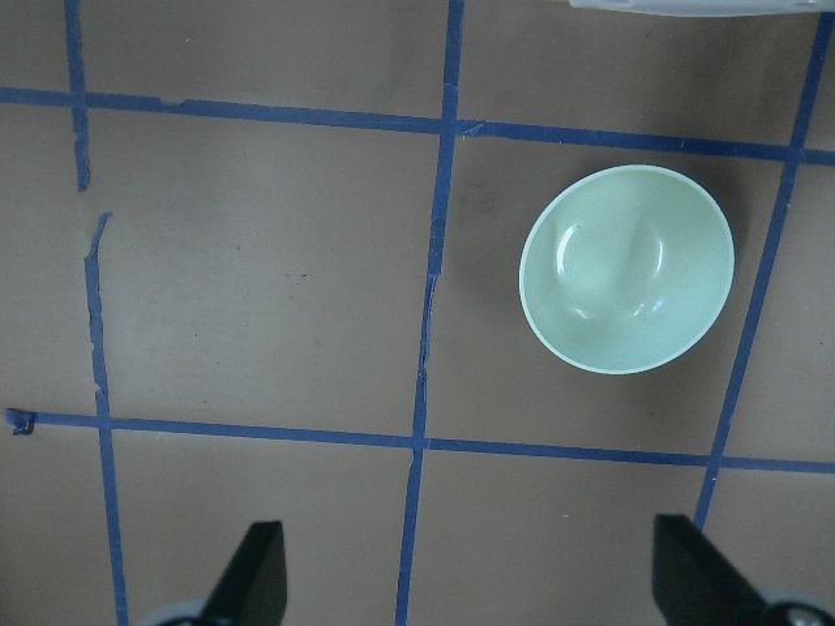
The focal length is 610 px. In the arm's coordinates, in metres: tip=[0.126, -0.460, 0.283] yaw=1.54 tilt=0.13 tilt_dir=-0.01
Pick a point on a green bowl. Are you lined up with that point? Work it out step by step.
Green bowl: at (628, 266)
Where the gripper would land: (435, 295)
Gap right in the image ≈ 0.138 m
Gap up in the image ≈ 0.019 m
Image right, in the arm's axes = (cos(yaw), sin(yaw)) = (cos(1.54), sin(1.54)) = (0.031, 1.000)
Image up, in the arm's axes = (-sin(yaw), cos(yaw)) = (-1.000, 0.031)
Move = gap right × image right + gap up × image up = 0.138 × (0.031, 1.000) + 0.019 × (-1.000, 0.031) = (-0.015, 0.139) m
New position = tip + move = (0.126, -0.460) + (-0.015, 0.139) = (0.111, -0.321) m
Distance to move = √((-0.015)² + 0.139²) = 0.140 m
Lined up (within 0.02 m)? 0.140 ≥ 0.02, so no
